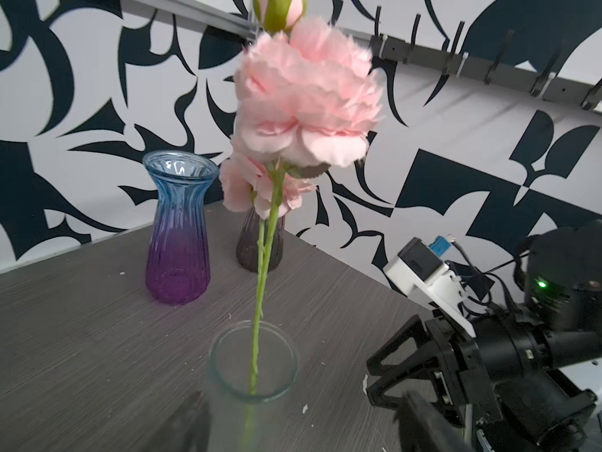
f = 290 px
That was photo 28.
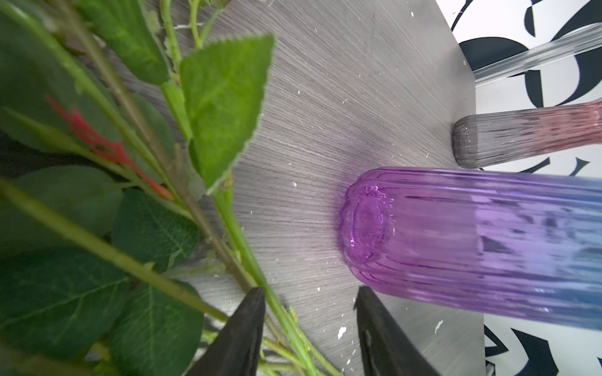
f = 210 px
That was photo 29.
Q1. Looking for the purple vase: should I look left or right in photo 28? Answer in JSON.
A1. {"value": "left"}

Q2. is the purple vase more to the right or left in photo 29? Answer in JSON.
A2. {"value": "right"}

